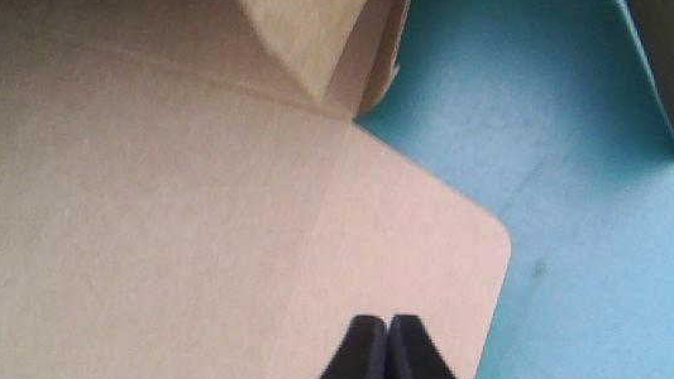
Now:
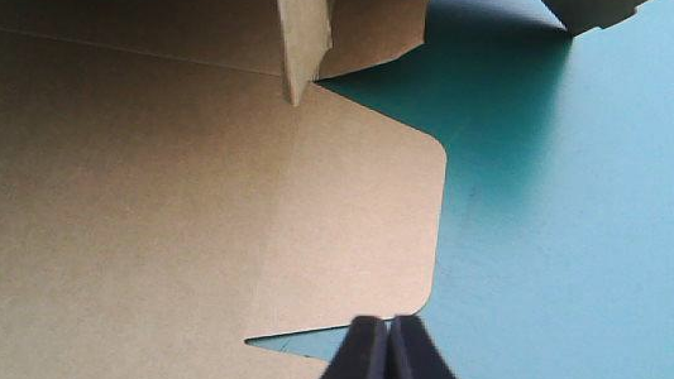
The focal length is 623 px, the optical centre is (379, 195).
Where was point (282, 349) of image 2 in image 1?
out of view
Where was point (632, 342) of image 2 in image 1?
out of view
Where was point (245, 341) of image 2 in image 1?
out of view
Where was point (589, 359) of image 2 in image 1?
out of view
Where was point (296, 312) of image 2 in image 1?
out of view
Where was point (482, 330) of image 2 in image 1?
out of view
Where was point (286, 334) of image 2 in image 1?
out of view
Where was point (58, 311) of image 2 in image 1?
out of view
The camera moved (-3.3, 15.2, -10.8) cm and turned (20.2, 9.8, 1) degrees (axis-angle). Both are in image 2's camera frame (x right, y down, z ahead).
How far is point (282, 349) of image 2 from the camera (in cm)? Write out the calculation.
In image 1: out of view, so can't triangulate
Depth by eye ≈ 33.8 cm
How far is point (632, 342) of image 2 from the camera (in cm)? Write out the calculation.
In image 1: out of view, so can't triangulate
Depth by eye ≈ 36.1 cm
